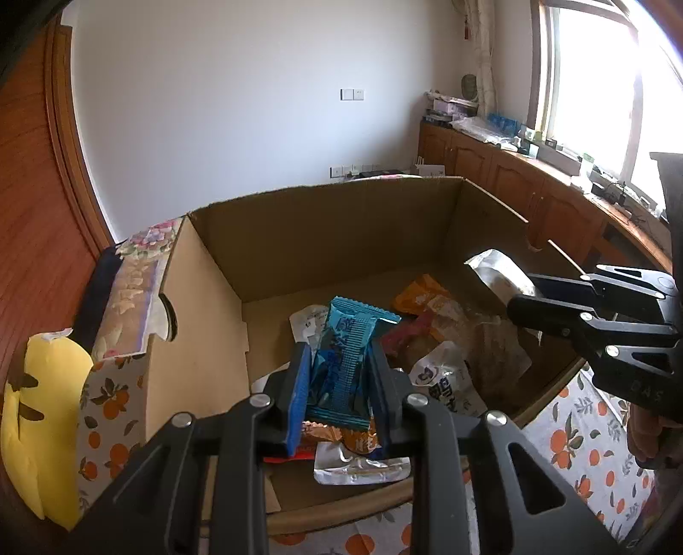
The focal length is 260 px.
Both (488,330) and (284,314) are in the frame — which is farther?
(284,314)

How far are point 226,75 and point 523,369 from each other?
6.064 feet

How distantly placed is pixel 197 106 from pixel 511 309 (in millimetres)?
1819

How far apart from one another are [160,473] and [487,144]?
1.759 metres

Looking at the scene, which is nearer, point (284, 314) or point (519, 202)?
point (284, 314)

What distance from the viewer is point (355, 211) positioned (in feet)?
0.851

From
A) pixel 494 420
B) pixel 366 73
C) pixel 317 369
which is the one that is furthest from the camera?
pixel 366 73

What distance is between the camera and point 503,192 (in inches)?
49.31

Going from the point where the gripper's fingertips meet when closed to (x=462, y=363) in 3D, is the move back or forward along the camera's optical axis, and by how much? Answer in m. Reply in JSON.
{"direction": "forward", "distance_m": 0.067}

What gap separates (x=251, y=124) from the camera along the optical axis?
1.400 meters

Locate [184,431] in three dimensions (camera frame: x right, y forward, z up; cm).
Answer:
(-4.6, 5.8, -4.3)

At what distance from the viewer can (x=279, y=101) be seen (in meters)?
1.358

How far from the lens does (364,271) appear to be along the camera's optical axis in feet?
1.037

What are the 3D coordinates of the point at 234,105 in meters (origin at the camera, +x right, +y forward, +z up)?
(-0.659, 1.268, 1.119)

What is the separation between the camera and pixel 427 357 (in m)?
0.206

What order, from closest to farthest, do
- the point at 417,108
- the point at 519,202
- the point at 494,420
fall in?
1. the point at 494,420
2. the point at 519,202
3. the point at 417,108

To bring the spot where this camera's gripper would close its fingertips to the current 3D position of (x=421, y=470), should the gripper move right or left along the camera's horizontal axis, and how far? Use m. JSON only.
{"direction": "right", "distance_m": 0.020}

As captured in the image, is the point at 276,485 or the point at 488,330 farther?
the point at 488,330

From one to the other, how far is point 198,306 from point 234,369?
0.200ft

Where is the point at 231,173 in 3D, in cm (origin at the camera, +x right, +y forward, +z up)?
(-74.2, 157.3, 75.0)

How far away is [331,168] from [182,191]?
109.4 cm

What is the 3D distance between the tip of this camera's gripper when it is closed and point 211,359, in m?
0.101

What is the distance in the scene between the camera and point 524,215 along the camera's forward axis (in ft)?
3.791

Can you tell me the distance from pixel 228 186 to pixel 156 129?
68.8 centimetres

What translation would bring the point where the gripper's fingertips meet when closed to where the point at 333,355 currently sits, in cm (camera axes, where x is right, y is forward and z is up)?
(-0.3, -2.0, 0.4)

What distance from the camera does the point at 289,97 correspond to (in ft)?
4.464

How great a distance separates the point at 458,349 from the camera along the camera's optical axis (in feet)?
0.683
